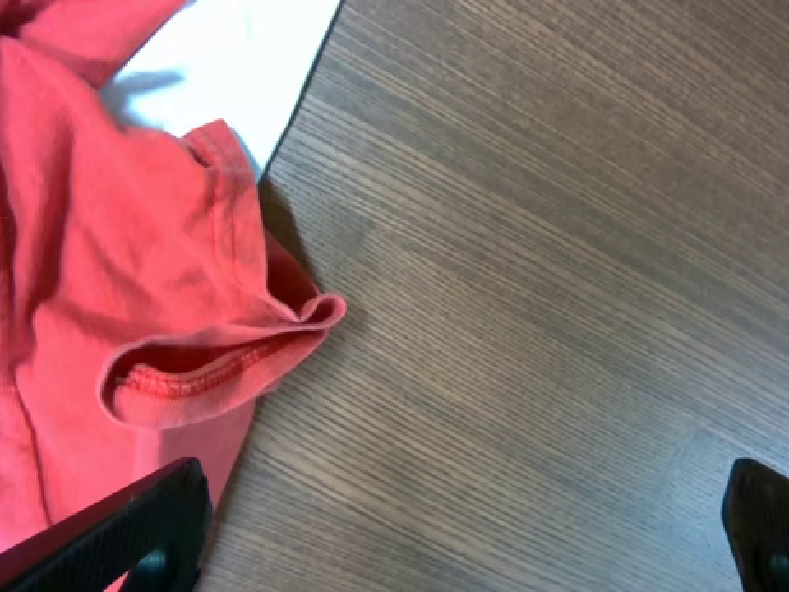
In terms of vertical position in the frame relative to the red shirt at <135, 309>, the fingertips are further down.
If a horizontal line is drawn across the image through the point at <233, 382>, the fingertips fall below it.
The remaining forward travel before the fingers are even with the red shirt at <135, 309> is 0.088 m.
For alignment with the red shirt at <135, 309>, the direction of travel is left.
